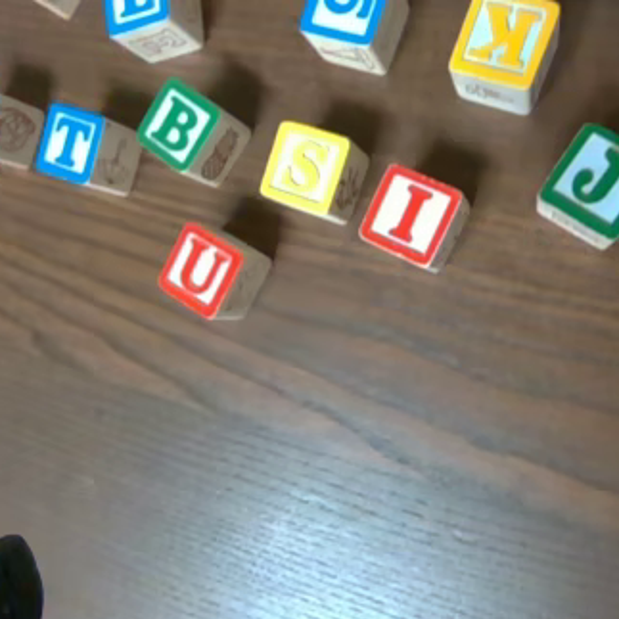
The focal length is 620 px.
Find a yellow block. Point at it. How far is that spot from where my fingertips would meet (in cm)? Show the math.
Where the fingertips would meet: pixel (331, 570), depth ~ 9.5 cm
Yellow block: pixel (307, 161), depth ~ 23.7 cm
Forward = object depth - fingertip depth = 23.7 - 9.5 = 14.2 cm
Right of the fingertips ~ -0.9 cm
Down from the fingertips ~ -10.3 cm
Distance = sqrt(forward**2 + right**2 + down**2) = sqrt(14.2**2 + (-0.9)**2 + (-10.3)**2) = 17.6 cm
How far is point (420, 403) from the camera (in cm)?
25.8
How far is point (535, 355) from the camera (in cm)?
24.3
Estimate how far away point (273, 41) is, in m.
0.27
